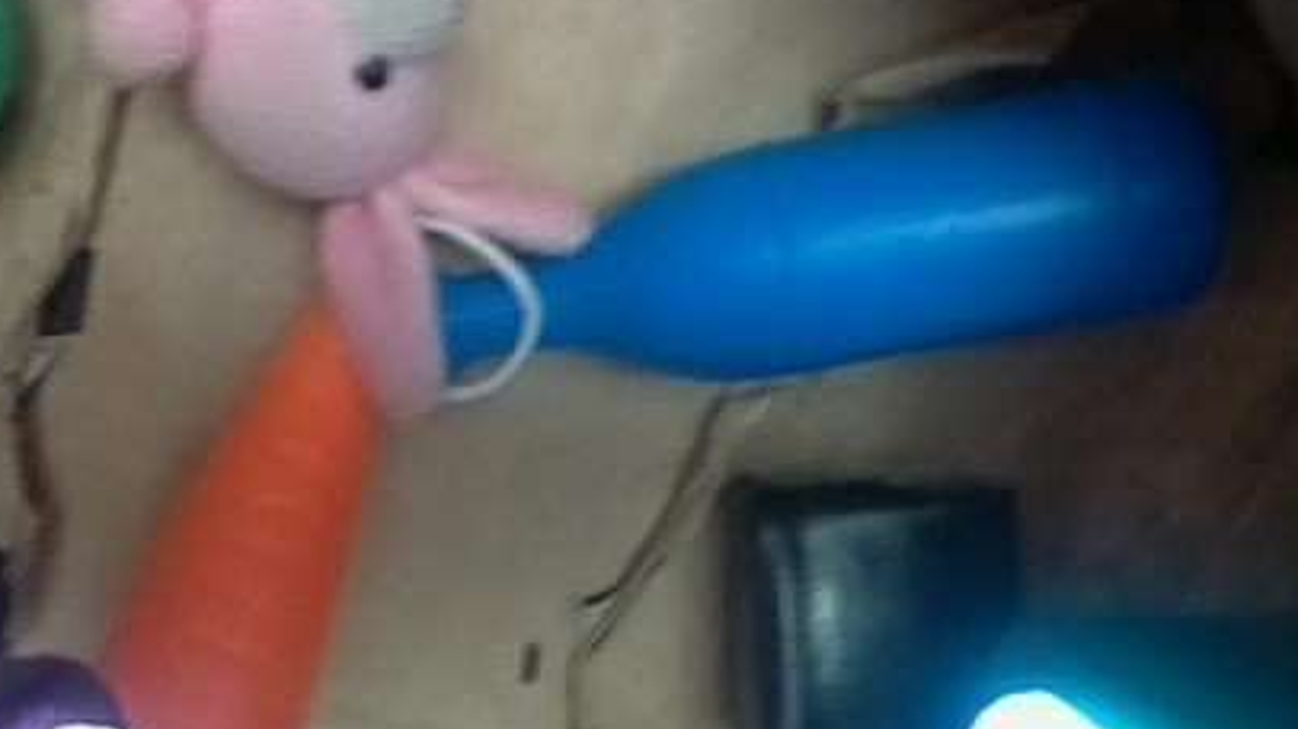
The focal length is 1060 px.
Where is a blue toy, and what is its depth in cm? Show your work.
Pixel: (1059, 206)
Edges: (810, 139), (855, 362)
Size in pixels = √((855 - 810)² + (362 - 139)²) = 227 px
Real size ≈ 3.1 cm
Distance from the camera = focal length × real size / size in pixels = 1060 × 3.1 / 227 = 14.5 cm
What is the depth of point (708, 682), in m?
0.185
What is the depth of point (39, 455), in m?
0.164
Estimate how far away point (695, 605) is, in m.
0.182
